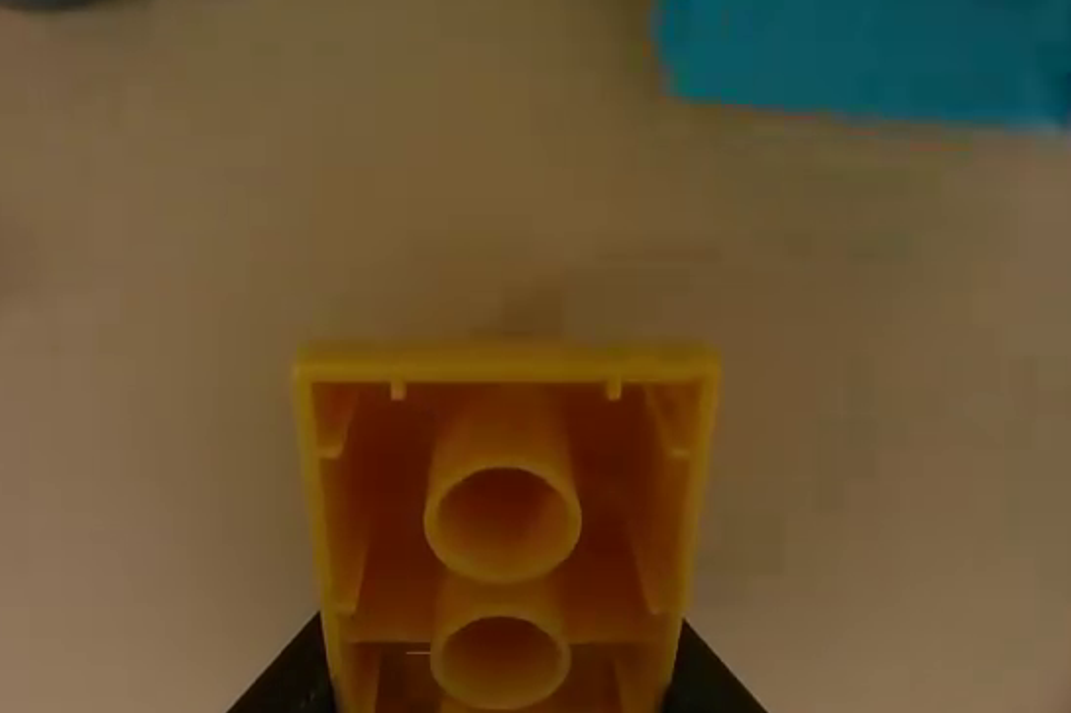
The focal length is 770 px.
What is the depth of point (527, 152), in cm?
8.3
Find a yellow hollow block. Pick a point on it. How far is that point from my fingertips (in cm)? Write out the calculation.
Where the fingertips would meet: pixel (490, 641), depth ~ 9.5 cm
Yellow hollow block: pixel (509, 366), depth ~ 6.5 cm
Forward = object depth - fingertip depth = 6.5 - 9.5 = -3.0 cm
Right of the fingertips ~ 0.2 cm
Down from the fingertips ~ -3.4 cm
Straight-line distance = sqrt(forward**2 + right**2 + down**2) = sqrt((-3.0)**2 + 0.2**2 + (-3.4)**2) = 4.5 cm
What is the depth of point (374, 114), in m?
0.081
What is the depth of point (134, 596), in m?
0.098
